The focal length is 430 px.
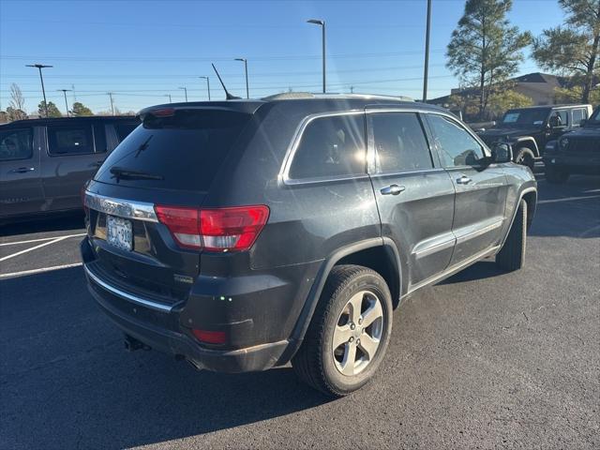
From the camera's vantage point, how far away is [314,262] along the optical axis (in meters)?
2.38

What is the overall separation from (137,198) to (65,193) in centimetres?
532

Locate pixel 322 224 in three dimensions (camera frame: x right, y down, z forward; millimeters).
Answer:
(129, -3, 2418)

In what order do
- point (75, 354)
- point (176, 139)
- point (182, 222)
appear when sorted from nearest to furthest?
point (182, 222)
point (176, 139)
point (75, 354)

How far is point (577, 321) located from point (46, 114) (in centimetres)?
5352

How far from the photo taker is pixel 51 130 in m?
6.83

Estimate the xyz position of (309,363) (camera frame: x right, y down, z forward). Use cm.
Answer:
(6, 82, 254)

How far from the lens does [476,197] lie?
12.5ft

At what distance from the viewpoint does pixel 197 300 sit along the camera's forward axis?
7.07 ft

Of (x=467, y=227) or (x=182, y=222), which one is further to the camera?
(x=467, y=227)

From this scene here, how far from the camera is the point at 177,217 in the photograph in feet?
7.17

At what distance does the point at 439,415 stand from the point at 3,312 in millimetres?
3909

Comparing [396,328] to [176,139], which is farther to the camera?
[396,328]

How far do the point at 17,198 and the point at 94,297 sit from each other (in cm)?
476

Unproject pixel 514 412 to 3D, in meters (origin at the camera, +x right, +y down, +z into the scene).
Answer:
(1.29, 1.13, 2.60)

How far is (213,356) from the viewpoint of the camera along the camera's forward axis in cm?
223

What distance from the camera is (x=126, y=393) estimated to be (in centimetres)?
283

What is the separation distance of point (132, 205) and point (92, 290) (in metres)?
0.93

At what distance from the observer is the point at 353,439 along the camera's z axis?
7.91 ft

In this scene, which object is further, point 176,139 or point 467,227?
point 467,227

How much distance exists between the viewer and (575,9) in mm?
22141

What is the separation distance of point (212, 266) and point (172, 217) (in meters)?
0.33

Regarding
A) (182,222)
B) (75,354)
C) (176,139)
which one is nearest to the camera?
(182,222)
